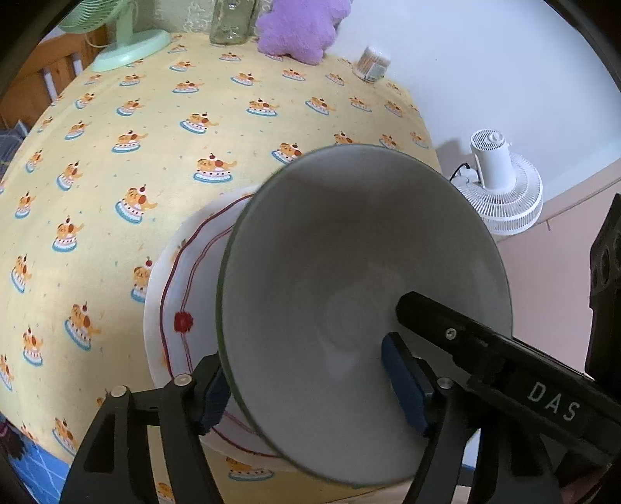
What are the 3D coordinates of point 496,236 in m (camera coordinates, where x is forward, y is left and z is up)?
(0.892, -0.881, 0.164)

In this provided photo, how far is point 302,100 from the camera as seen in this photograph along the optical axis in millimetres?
265

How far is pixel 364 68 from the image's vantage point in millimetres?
326

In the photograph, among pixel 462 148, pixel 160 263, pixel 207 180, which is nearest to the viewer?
pixel 160 263

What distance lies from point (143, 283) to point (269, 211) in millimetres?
146

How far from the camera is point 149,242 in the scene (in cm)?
16.0

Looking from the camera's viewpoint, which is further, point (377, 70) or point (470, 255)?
point (377, 70)

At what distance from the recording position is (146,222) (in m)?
0.163

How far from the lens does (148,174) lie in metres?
0.172

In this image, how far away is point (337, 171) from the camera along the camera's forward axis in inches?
3.35

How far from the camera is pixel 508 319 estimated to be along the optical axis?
87mm

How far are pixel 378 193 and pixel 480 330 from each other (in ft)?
0.238

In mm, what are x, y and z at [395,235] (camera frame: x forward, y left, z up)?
(109, -39, 17)

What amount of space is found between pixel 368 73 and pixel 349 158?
0.426 metres

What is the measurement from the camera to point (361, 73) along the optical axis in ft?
1.105

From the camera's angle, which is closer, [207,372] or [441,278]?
[207,372]

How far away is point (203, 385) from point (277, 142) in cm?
23.9

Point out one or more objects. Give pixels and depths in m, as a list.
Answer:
- white plate [182, 294]: 0.119 m
- grey-green bowl [349, 279]: 0.110 m
